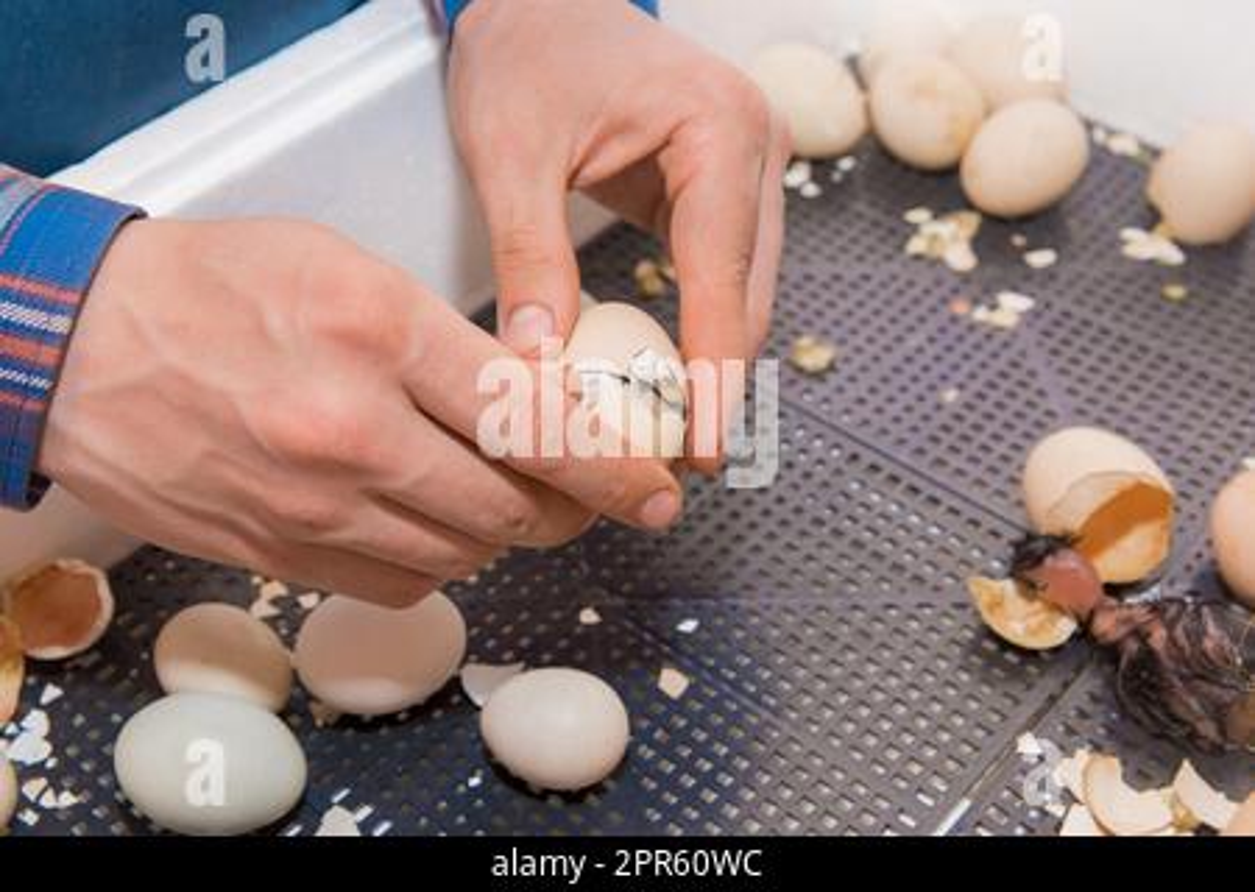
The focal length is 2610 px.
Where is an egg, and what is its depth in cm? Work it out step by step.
Pixel: (210, 765)
Endpoints: (115, 751), (305, 779)
Size in pixels = √((305 - 115)² + (779 - 751)²) = 192 px
True size ≈ 5.3 cm
Depth = focal length · true size / size in pixels = 2610 · 5.3 / 192 = 72.0 cm
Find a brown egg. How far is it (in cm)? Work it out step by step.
Pixel: (1103, 500)
Endpoints: (1041, 441), (1164, 561)
Size in pixels = √((1164 - 1041)² + (561 - 441)²) = 172 px
True size ≈ 5.2 cm
Depth = focal length · true size / size in pixels = 2610 · 5.2 / 172 = 78.9 cm
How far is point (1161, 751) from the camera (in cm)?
76.5
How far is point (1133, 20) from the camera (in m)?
0.98
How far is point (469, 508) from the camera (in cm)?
68.0
